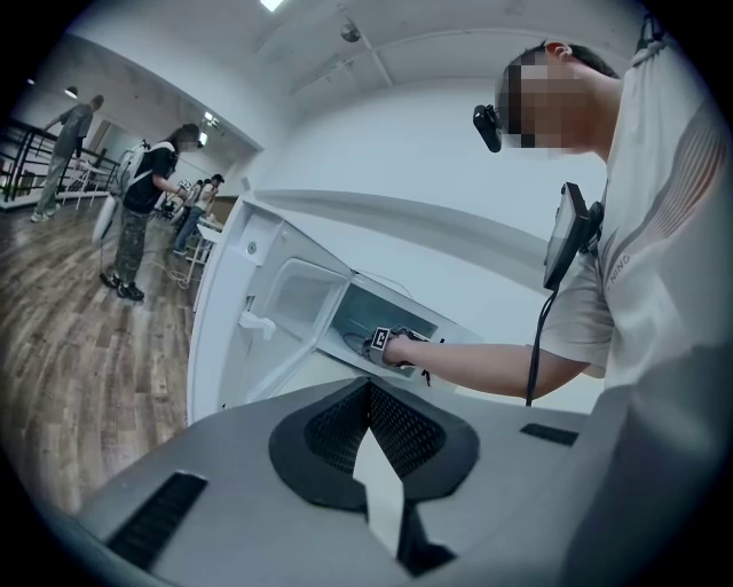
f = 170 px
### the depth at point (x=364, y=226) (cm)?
About 113.0 centimetres

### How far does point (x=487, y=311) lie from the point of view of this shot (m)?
About 0.695 metres

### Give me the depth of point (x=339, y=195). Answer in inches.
About 45.7 inches

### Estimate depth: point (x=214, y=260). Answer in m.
About 0.088 metres

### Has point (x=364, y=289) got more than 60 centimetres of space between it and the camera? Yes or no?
No

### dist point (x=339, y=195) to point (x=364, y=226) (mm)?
About 325 millimetres

